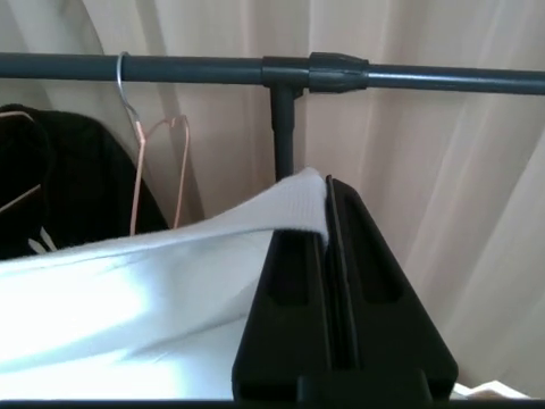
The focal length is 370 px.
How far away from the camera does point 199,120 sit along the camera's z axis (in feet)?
2.105

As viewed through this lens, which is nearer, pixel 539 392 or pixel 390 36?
pixel 390 36

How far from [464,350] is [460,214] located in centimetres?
57.0

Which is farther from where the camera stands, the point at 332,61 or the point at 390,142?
the point at 390,142

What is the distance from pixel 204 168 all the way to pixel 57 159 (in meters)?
0.236

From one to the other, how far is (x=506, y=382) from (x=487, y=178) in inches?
36.23

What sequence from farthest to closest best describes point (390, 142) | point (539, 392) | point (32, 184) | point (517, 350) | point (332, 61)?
point (539, 392)
point (517, 350)
point (390, 142)
point (32, 184)
point (332, 61)

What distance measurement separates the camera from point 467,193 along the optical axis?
716mm

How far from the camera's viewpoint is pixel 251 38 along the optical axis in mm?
599

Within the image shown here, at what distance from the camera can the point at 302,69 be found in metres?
0.310

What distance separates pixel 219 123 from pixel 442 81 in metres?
0.433

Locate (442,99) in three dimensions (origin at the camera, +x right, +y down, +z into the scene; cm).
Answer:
(26.6, -16.5, 56.9)

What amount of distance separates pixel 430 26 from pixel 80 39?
53.7 cm

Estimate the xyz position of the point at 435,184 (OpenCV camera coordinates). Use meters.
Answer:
(0.301, -0.036, 0.670)

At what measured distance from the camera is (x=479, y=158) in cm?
65.7

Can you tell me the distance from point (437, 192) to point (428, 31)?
0.967 feet

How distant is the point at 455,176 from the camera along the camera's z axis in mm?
686

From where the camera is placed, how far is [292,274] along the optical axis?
99 millimetres

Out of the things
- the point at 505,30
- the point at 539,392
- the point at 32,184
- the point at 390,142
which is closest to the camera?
the point at 505,30

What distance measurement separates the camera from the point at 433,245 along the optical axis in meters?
0.828

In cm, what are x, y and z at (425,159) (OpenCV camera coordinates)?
(27.3, -8.0, 64.9)

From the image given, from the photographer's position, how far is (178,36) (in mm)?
564

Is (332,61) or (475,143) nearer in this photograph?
(332,61)
